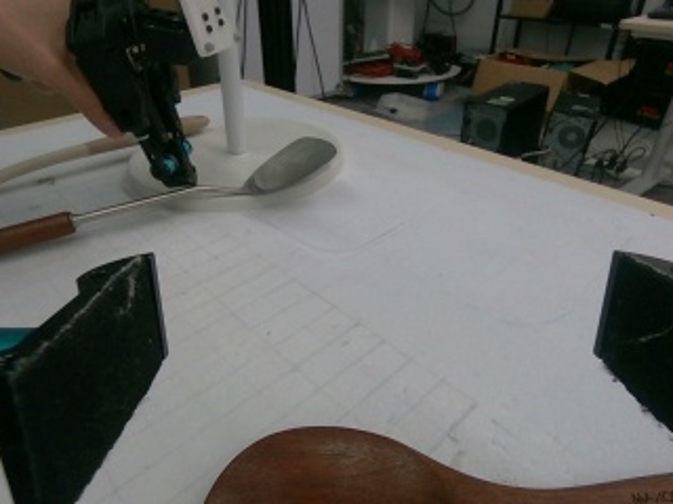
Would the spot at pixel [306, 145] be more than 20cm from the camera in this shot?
yes
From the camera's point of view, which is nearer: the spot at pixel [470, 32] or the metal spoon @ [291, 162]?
the metal spoon @ [291, 162]
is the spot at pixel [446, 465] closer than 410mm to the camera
yes
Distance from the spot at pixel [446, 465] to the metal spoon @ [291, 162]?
27.4cm
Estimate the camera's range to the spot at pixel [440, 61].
295.3cm
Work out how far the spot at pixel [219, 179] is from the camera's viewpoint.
40.4cm
